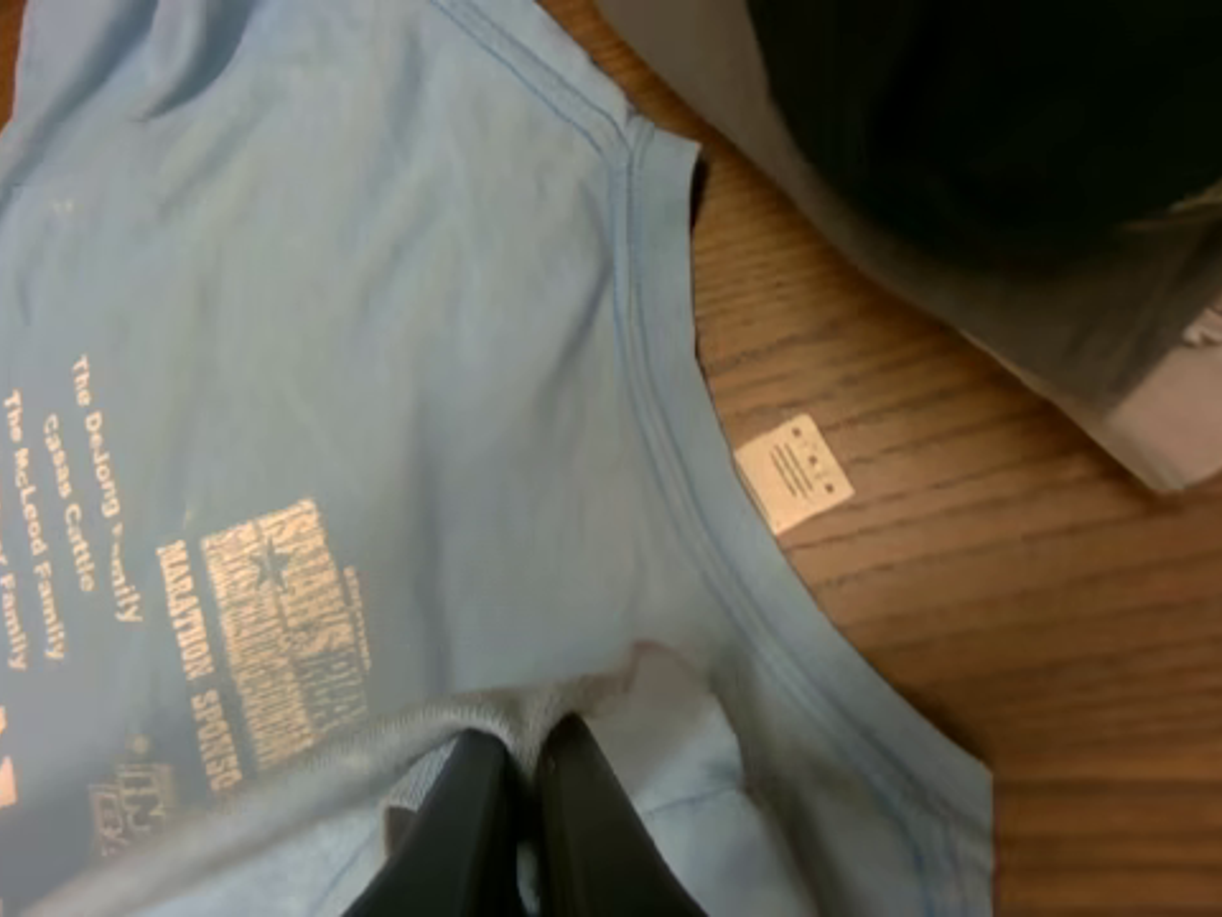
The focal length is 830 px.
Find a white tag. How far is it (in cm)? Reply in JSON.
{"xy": [800, 472], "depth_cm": 22.4}
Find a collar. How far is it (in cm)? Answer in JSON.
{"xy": [673, 383], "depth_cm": 23.9}
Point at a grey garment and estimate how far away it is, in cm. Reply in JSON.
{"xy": [1220, 383], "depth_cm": 16.7}
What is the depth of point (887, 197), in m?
0.138
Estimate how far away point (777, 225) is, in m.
0.238
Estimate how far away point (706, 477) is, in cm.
23.2
